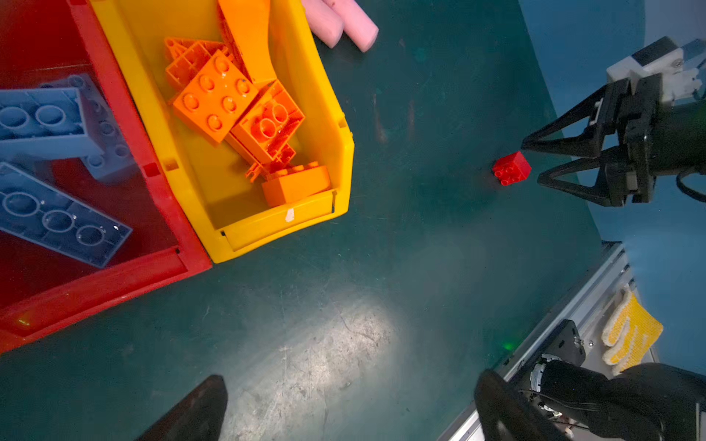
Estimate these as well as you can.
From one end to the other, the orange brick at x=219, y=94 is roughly 4.8 cm.
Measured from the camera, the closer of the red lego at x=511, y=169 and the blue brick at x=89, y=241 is the blue brick.
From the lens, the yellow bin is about 21.3 cm away.
